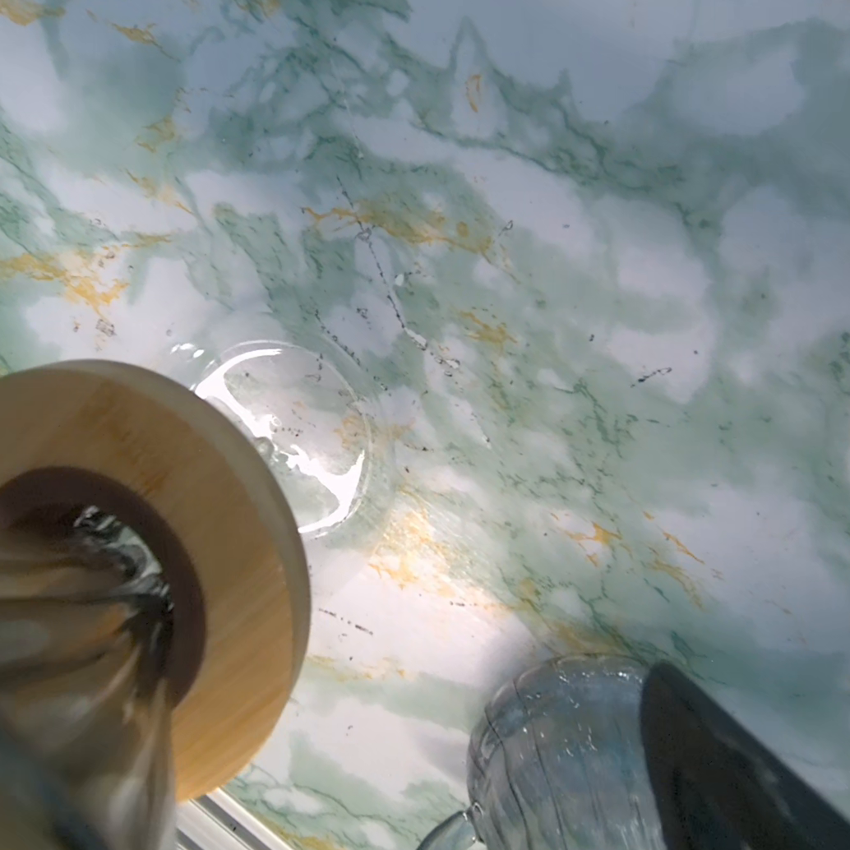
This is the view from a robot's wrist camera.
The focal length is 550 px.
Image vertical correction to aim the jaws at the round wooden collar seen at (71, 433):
up
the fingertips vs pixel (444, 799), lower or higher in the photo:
higher
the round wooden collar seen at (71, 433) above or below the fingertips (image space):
above
